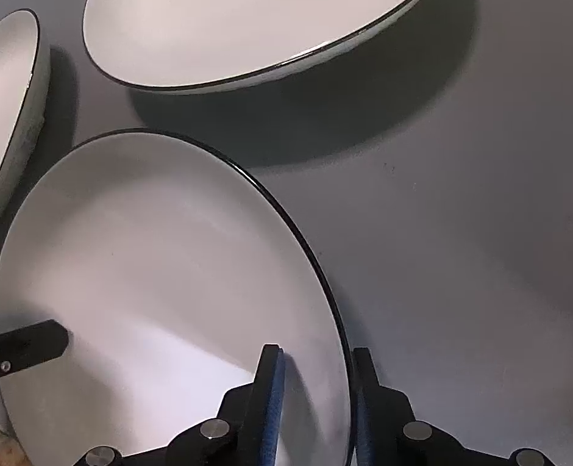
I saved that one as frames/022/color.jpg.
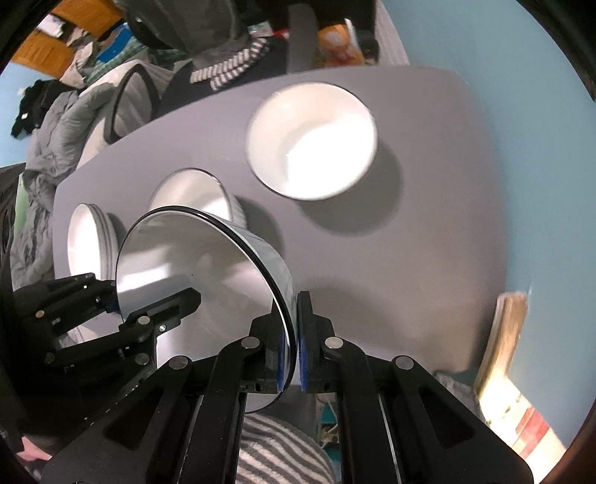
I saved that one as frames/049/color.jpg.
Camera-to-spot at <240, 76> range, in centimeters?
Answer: 46.9 cm
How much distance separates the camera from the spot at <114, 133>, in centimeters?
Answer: 41.4 cm
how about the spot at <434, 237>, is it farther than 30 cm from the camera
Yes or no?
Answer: no
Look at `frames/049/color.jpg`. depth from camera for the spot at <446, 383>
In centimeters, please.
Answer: 17.8 cm
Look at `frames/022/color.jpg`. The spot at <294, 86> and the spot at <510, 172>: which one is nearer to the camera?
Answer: the spot at <510, 172>
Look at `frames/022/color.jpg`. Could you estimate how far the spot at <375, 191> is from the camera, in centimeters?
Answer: 12.3 cm
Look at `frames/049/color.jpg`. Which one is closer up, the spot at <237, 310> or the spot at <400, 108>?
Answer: the spot at <237, 310>
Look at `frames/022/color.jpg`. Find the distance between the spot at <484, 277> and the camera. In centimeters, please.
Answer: 11.0 cm
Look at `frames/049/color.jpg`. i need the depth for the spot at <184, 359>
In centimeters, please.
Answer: 6.7 cm
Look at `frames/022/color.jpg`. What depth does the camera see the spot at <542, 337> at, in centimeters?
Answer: 10.1 cm
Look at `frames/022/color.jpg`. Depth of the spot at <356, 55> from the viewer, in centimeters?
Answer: 13.2 cm
